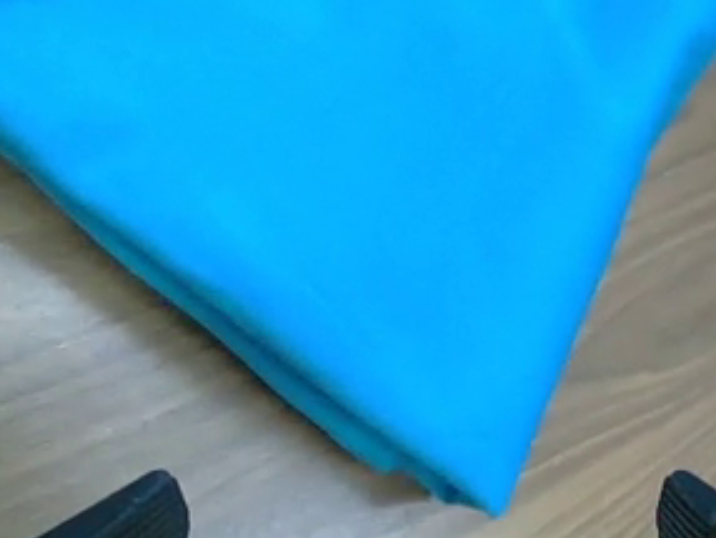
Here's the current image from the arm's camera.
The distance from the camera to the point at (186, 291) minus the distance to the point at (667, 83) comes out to -7 cm.
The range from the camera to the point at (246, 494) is 24 cm.
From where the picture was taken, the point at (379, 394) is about 23 cm away.
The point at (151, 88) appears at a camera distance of 22 cm.
